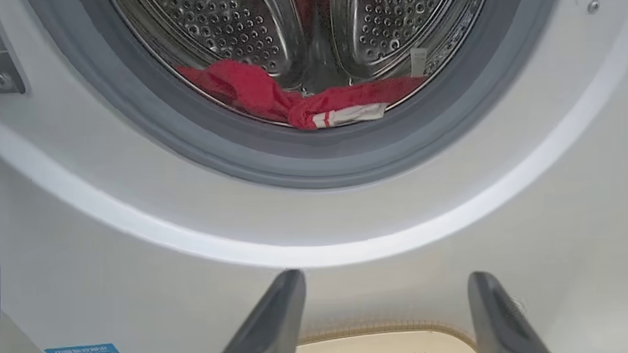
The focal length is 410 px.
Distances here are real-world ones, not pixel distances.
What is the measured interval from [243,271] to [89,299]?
13.0cm

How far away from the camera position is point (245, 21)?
60.8cm

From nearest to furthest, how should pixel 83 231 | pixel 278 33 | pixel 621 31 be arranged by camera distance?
pixel 621 31 < pixel 83 231 < pixel 278 33

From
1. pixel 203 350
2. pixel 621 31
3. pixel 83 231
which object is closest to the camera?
pixel 621 31

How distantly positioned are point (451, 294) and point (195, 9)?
0.490 metres

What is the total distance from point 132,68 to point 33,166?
9.4 centimetres

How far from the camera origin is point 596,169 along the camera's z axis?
311mm

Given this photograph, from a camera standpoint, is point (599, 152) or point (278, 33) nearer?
point (599, 152)

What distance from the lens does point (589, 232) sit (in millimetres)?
359

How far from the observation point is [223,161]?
12.46 inches

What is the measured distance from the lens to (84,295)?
0.370m

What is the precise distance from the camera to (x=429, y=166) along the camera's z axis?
1.077 feet

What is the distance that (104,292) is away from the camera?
0.367 meters

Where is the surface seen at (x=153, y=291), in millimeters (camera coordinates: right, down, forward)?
(-134, 99, 371)

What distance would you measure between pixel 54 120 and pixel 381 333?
12.37 inches

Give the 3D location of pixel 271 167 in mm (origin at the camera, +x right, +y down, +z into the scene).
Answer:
(-30, -6, 324)

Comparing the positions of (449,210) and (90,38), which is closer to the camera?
(90,38)

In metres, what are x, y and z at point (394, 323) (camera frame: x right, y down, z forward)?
(0.086, 0.159, 0.423)

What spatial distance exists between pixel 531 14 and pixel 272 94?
0.208 meters

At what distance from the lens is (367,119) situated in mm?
362

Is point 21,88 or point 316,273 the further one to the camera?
point 316,273

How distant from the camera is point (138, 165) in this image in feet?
1.040

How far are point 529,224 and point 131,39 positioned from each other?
0.346 meters
